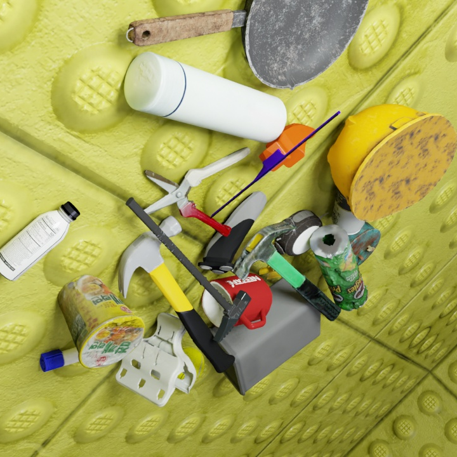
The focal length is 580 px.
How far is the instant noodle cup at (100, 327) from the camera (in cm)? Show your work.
Edge pixels: (85, 275), (116, 362)
Real size parallel to the image plane ~ 13.0 cm
Size in pixels = sqrt((116 - 85)**2 + (362 - 275)**2) = 92 px
Distance from the camera = focal length * real size / size in pixels = 580 * 13.0 / 92 = 82.0 cm
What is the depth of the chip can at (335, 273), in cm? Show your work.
Edge pixels: (322, 226), (358, 308)
Real size parallel to the image plane ~ 17.3 cm
Size in pixels = sqrt((358 - 322)**2 + (308 - 226)**2) = 90 px
Distance from the camera = focal length * real size / size in pixels = 580 * 17.3 / 90 = 111.5 cm
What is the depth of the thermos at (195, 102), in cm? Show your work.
Edge pixels: (125, 73), (284, 127)
Real size parallel to the image plane ~ 20.8 cm
Size in pixels = sqrt((284 - 125)**2 + (127 - 73)**2) = 168 px
Distance from the camera = focal length * real size / size in pixels = 580 * 20.8 / 168 = 71.8 cm
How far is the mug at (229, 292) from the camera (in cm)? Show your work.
Edge pixels: (201, 300), (272, 300)
Real size parallel to the image plane ~ 12.7 cm
Size in pixels = 272 - 201 = 71 px
Distance from the camera = focal length * real size / size in pixels = 580 * 12.7 / 71 = 103.7 cm
